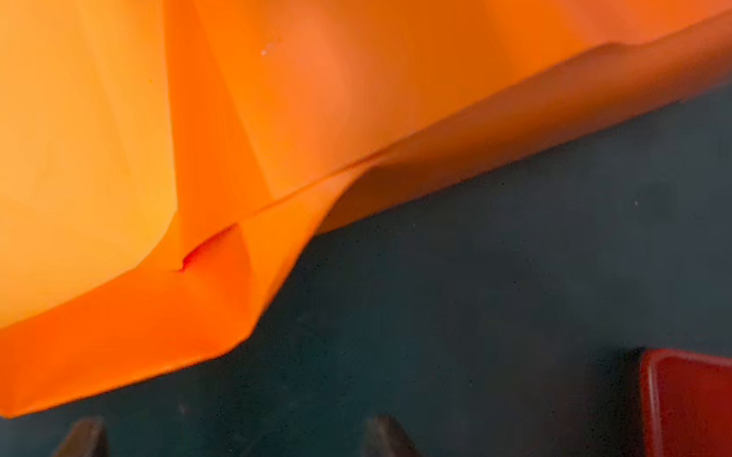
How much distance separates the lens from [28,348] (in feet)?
0.422

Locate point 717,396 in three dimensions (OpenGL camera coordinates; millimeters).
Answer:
(91, -40, -200)

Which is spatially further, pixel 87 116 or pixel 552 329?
pixel 552 329

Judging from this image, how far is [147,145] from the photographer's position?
152 millimetres

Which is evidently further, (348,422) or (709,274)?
(709,274)

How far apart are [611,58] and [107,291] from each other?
0.393ft

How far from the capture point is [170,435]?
150mm

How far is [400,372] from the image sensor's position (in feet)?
0.601

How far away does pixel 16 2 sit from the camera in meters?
0.141

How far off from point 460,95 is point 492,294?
99 mm

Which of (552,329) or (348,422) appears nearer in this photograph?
(348,422)

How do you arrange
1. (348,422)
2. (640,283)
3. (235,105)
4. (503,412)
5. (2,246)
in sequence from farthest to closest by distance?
(640,283) → (503,412) → (348,422) → (2,246) → (235,105)

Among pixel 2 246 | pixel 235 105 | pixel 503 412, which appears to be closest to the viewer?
pixel 235 105

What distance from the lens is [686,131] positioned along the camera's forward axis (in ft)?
0.827

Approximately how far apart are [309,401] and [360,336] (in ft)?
0.074

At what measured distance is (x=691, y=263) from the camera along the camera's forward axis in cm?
23.9

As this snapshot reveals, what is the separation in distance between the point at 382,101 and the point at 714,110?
19.6 cm

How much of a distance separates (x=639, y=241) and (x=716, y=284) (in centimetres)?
3.1

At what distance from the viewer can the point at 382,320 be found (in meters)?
0.183

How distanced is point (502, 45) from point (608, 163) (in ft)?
0.432

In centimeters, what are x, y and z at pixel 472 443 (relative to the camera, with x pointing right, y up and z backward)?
(2.6, -5.5, -19.0)

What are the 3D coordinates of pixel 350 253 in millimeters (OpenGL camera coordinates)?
(-6, -6, -182)

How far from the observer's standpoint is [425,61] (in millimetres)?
113
